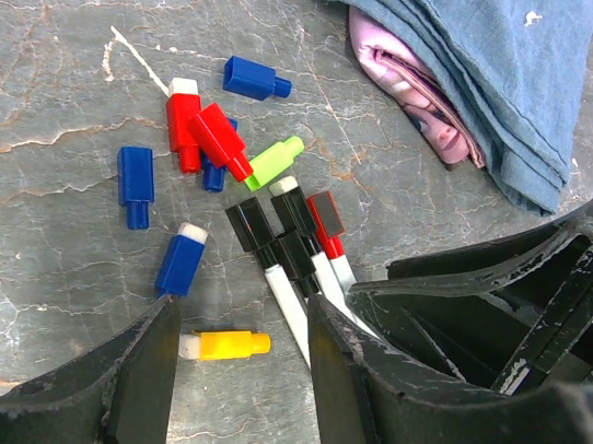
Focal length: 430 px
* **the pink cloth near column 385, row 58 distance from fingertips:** 17 centimetres.
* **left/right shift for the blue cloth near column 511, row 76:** Right by 16 centimetres.
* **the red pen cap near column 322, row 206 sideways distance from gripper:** Right by 4 centimetres.
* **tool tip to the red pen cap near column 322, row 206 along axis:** 7 centimetres.
